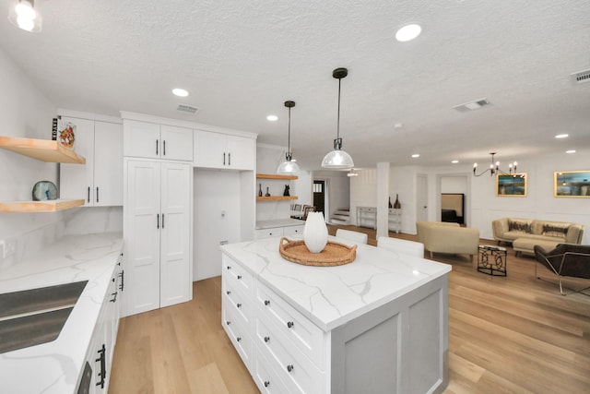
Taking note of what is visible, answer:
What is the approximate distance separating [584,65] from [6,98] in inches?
165

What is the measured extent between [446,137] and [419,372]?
3519 millimetres

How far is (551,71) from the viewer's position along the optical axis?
171 cm

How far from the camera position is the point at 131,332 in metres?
2.32

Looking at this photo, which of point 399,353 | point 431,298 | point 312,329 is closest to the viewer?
point 312,329

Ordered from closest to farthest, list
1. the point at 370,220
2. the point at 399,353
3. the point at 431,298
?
the point at 399,353 < the point at 431,298 < the point at 370,220

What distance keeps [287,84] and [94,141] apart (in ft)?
8.09

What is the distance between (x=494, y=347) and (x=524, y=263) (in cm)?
367

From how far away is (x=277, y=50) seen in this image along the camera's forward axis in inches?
57.7

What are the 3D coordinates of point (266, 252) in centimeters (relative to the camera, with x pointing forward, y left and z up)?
(208, 26, -52)

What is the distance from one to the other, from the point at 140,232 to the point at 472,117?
14.1ft

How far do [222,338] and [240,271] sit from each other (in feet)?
2.95

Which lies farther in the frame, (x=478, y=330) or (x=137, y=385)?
(x=478, y=330)

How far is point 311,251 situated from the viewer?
1978 millimetres

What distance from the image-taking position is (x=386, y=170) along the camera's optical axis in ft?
21.6

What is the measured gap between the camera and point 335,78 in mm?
1830

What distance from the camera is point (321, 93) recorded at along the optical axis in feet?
6.88

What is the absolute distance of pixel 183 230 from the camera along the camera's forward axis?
2.96 m

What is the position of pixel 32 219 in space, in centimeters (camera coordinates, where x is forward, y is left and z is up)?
(192, 227, -19)

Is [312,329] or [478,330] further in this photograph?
[478,330]

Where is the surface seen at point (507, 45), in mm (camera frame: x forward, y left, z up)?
(1409, -1349, 960)

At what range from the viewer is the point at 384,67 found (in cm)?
167
